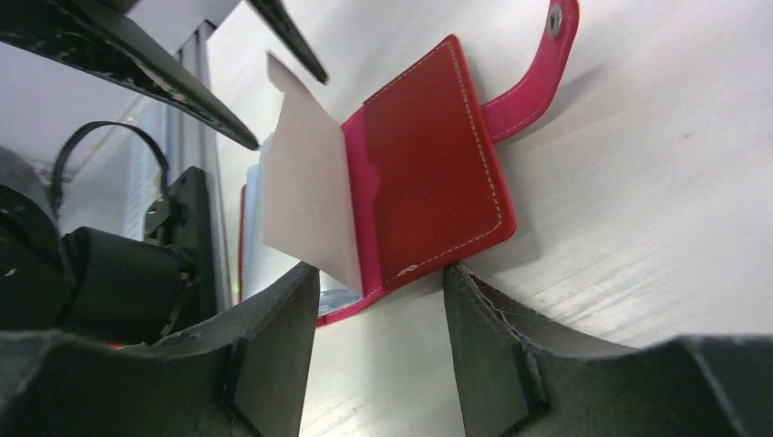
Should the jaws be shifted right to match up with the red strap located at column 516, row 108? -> yes
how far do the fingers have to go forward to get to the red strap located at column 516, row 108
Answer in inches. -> 1.8 inches along the approach axis.
